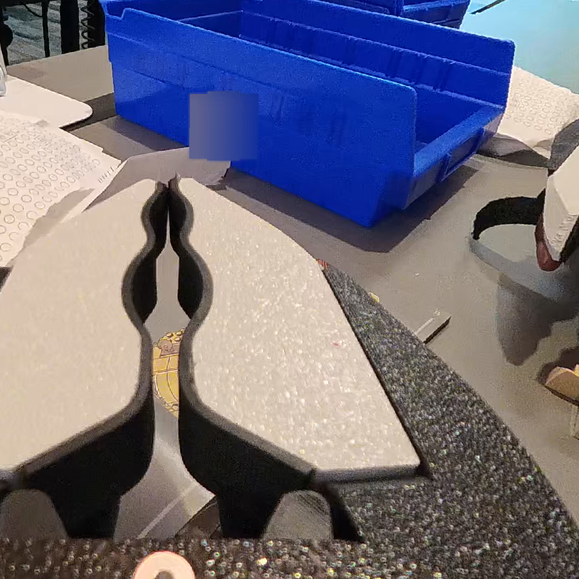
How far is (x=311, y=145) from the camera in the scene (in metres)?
0.368

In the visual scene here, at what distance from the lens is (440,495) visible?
0.069m

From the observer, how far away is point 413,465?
71 mm

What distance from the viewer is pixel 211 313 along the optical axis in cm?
8.5

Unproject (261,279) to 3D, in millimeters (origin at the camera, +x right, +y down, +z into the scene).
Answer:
(-6, -2, 94)

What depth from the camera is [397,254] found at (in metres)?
0.367

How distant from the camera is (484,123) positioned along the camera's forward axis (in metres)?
0.443

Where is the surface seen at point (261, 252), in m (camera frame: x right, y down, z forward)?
(-0.006, -0.008, 0.101)

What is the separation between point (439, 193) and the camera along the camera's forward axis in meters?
0.451

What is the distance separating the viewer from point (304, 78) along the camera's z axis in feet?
1.116

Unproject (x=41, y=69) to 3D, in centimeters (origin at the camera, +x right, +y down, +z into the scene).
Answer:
(-28.5, -25.5, 53.5)

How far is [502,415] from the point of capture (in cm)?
27.6
